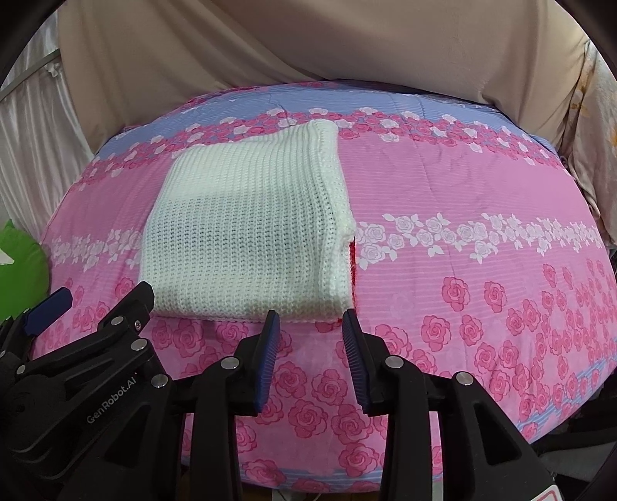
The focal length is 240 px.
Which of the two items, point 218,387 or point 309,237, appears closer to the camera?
point 218,387

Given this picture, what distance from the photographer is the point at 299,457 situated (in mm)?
151

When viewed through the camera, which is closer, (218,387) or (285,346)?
(218,387)

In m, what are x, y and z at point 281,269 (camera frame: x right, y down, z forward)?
(-0.022, 0.011, 0.194)

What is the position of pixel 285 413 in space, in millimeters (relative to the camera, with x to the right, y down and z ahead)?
(-20, 136, 175)

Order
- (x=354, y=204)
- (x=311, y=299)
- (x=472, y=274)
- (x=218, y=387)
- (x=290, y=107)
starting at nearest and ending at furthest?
1. (x=218, y=387)
2. (x=311, y=299)
3. (x=472, y=274)
4. (x=354, y=204)
5. (x=290, y=107)

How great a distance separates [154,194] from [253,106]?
29.8 centimetres

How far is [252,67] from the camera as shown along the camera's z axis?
1.577ft

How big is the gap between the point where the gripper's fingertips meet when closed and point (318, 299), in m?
0.05

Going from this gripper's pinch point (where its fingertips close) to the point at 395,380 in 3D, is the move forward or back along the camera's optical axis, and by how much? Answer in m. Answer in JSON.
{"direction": "back", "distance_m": 0.063}

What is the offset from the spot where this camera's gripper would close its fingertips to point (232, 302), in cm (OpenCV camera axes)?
(-6.4, 0.2, 6.1)

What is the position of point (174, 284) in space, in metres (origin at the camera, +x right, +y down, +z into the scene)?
(-0.124, 0.027, 0.196)

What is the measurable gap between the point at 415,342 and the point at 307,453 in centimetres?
14.1

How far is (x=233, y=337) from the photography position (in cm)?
21.7

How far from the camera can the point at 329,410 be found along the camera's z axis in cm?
17.5

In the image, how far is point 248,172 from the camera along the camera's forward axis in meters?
0.24

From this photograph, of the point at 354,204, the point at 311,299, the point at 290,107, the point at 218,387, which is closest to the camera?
the point at 218,387

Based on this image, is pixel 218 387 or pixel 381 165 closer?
pixel 218 387

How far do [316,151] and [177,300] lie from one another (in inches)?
7.84

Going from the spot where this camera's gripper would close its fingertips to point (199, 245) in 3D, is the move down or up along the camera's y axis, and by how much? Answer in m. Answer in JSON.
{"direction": "up", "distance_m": 0.046}

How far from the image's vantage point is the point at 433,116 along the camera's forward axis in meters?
0.41

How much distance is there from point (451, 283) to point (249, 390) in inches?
9.28

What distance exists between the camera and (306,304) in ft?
0.60

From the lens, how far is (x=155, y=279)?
19.8 cm

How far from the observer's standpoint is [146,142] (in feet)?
1.45

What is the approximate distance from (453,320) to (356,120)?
1.236 feet

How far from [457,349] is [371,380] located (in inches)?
7.17
